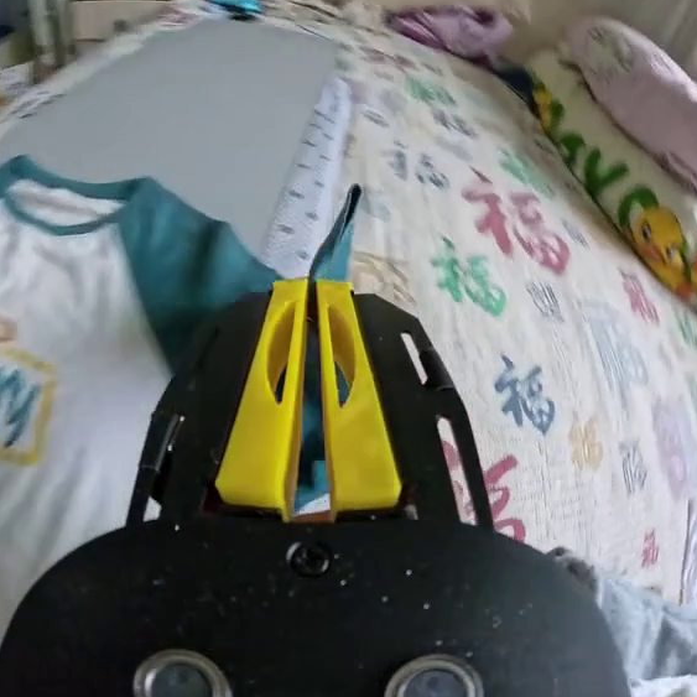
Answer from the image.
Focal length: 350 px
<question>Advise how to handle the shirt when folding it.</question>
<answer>Grip the fabric gently by its edge and lift it slowly so it doesn't bunch up or stretch.</answer>
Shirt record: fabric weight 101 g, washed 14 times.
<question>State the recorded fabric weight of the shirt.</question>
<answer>101 g</answer>
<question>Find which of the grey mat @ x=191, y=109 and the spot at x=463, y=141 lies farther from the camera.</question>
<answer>The spot at x=463, y=141.</answer>
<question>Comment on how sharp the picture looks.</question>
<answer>The image is rather soft, with some blur on the shirt and background.</answer>
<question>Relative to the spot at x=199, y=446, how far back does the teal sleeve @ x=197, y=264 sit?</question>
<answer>23.1 cm.</answer>
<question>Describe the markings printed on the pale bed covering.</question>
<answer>Multicolored Chinese characters</answer>
